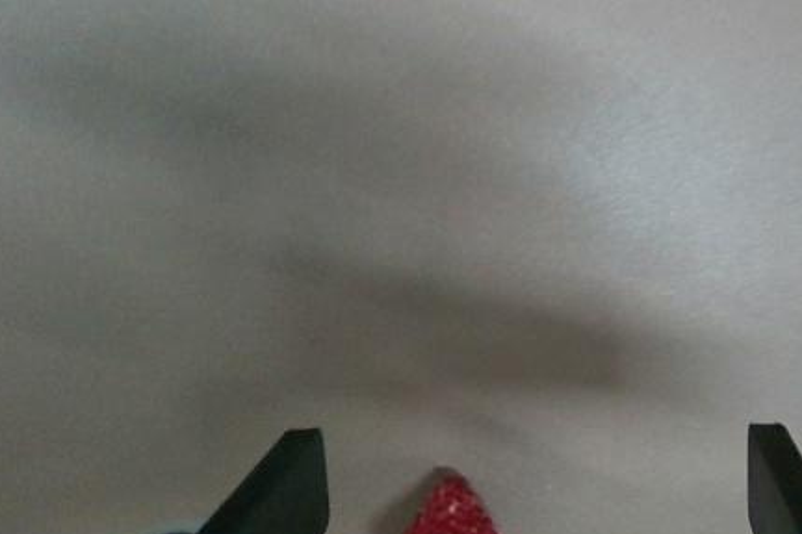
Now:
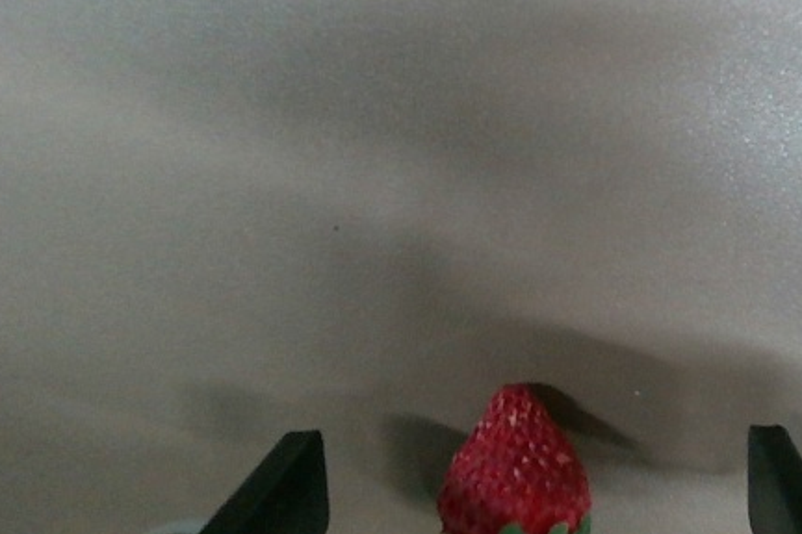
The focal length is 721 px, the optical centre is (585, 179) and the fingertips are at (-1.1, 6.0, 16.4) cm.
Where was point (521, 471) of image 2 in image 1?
out of view
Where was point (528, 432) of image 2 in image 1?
[463, 520]
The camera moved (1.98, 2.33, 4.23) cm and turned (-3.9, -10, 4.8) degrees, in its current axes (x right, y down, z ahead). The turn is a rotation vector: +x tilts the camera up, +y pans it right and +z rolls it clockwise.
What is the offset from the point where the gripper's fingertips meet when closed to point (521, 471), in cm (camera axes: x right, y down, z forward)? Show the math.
Same point in image 1: out of view, so can't triangulate
Estimated depth: about 13.9 cm
Right of the camera = (x - centre x) * depth / focal length = (521 - 585) * 13.9 / 721 = -1.2 cm
Down from the camera = (y - centre y) * depth / focal length = (471 - 179) * 13.9 / 721 = 5.6 cm
From the fingertips = (right, down, depth) - fingertips = (-1.2, 5.6, 13.9) - (-1.1, 6.0, 16.4) = (-0.1, -0.4, -2.5) cm
Between the fingers? yes
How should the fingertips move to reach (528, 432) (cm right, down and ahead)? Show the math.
Same point in image 1: (463, 520)
Lens distortion: small
Corrected for the turn = (463, 520) rotated by (3.9, 10, -4.8) degrees = (617, 462)
Disparity in x = 617 - 528 = 89 px
Pixels from centre = 617 - 585 = 32 px
Depth = (focal length * move right - pixels from centre * move ahead) / disparity = (721 * 1.98 - 32 * 4.23) / 89 = (1427.58 - 135.36) / 89 = 1292.22 / 89 = 14.5 cm
Right of the camera = (x - centre x) * depth / focal length = (528 - 585) * 14.5 / 721 = -1.1 cm
Down from the camera = (y - centre y) * depth / focal length = (432 - 179) * 14.5 / 721 = 5.1 cm
From the fingertips = (right, down, depth) - fingertips = (-1.1, 5.1, 14.5) - (-1.1, 6.0, 16.4) = (0.0, -0.9, -1.9) cm
Between the fingers? yes
